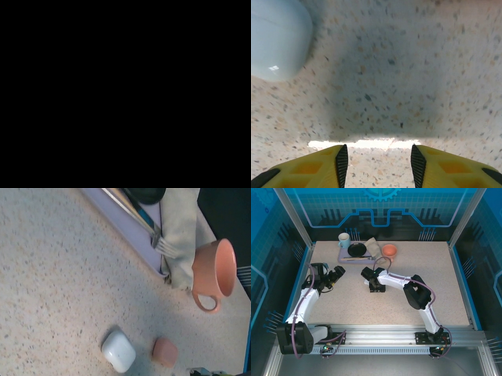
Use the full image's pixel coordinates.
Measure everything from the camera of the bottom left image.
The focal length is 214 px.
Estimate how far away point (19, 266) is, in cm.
22.9
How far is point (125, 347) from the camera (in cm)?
30.8
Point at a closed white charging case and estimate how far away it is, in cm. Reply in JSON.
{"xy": [118, 351], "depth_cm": 30.1}
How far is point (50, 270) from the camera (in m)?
0.253
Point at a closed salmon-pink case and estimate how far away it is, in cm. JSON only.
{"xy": [165, 352], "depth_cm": 37.9}
